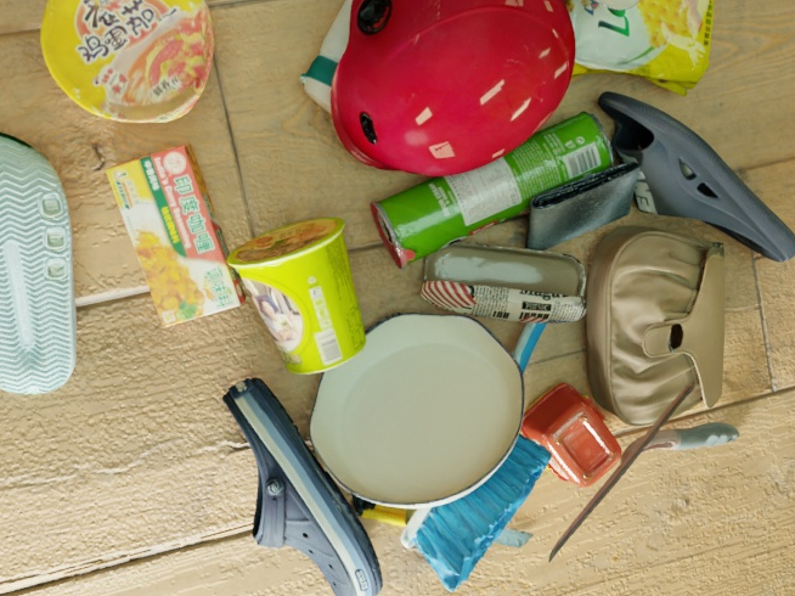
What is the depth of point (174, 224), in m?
1.015
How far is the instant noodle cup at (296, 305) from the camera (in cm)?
104.4
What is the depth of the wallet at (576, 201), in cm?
111.5
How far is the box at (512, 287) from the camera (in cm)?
108.9
